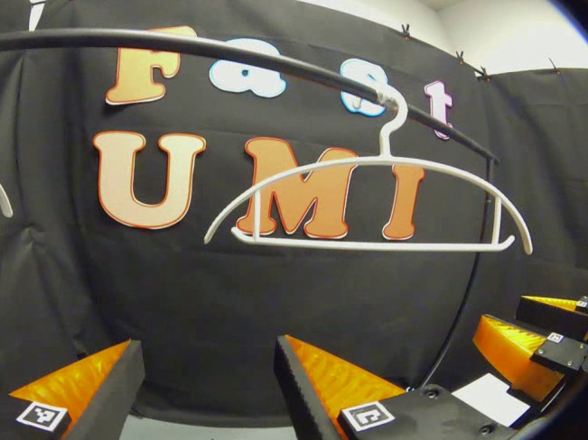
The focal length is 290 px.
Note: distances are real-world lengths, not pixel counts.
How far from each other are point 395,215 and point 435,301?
462 millimetres

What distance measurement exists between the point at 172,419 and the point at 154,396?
196 mm

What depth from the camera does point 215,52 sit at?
16.9 centimetres

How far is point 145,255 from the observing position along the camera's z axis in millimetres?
747

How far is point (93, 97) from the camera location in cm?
62.0

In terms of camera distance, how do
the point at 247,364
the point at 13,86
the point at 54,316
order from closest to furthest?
the point at 13,86, the point at 54,316, the point at 247,364

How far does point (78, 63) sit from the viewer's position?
0.58 m

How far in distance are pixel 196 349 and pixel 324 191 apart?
0.71 meters

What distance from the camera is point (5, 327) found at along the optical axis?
0.42 meters

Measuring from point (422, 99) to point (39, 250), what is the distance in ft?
4.77

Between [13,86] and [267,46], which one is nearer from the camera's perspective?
[13,86]

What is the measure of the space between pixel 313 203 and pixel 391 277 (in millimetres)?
390

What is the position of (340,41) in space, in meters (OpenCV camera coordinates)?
(0.225, -0.705, 0.842)

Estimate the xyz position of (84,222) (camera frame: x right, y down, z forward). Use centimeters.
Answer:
(-60.1, 1.1, 67.8)

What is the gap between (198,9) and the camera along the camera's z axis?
705 mm

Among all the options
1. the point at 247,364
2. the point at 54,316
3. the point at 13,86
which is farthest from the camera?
the point at 247,364

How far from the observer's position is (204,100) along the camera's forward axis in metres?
0.73

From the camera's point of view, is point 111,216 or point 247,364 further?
point 247,364

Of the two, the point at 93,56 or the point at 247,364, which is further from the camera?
the point at 247,364

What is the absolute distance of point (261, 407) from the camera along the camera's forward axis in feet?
3.21

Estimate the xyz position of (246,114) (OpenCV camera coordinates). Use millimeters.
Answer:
(-123, -347, 775)

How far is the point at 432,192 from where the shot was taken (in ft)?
3.14

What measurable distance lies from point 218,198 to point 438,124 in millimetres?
613
